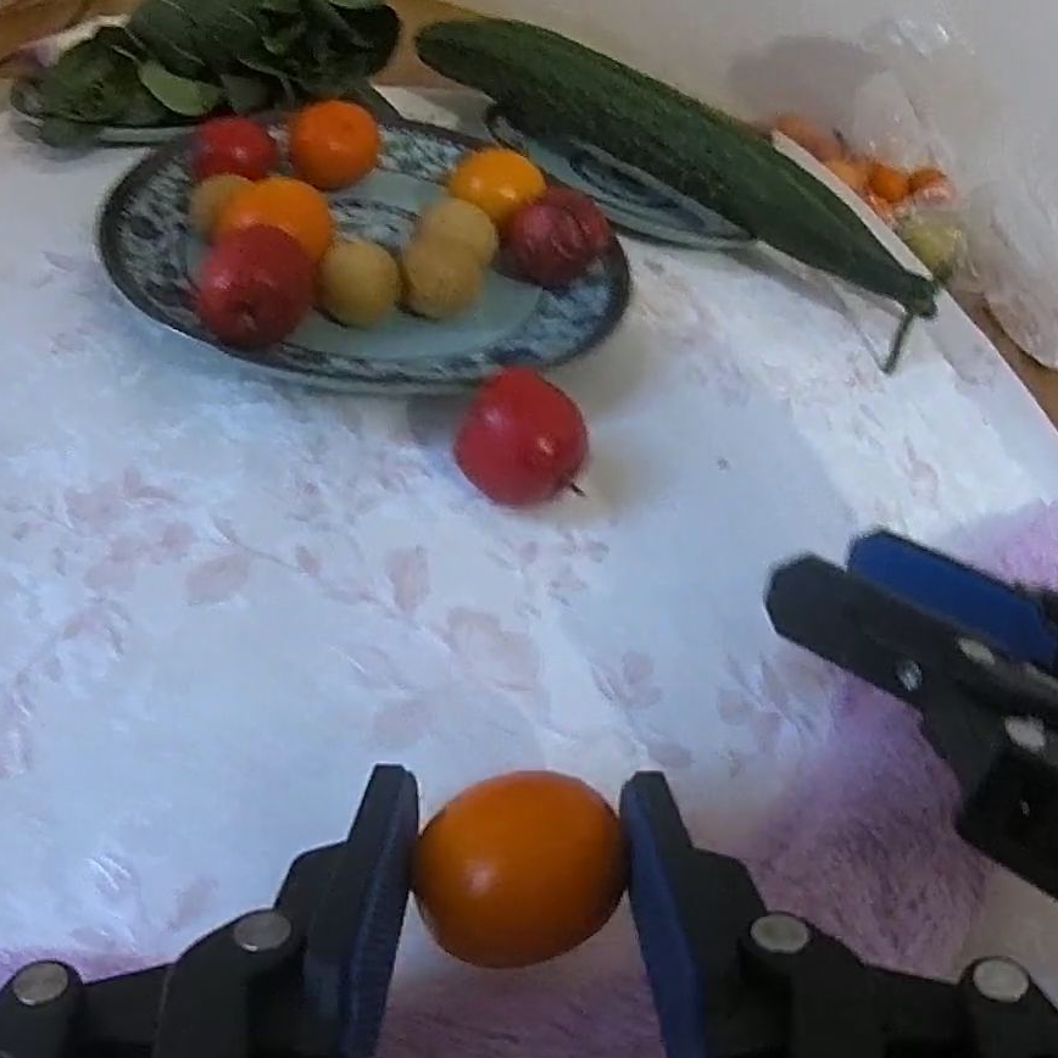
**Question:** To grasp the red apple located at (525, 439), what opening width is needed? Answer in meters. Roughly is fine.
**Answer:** ~0.03 m.

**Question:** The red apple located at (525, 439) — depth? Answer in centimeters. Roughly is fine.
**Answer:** ~17 cm.

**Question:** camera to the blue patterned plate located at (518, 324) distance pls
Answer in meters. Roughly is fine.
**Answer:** ~0.22 m.

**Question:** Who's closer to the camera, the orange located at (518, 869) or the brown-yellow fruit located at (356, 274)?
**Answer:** The orange.

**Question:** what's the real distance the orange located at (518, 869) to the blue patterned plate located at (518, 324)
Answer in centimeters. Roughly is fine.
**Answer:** ~17 cm.

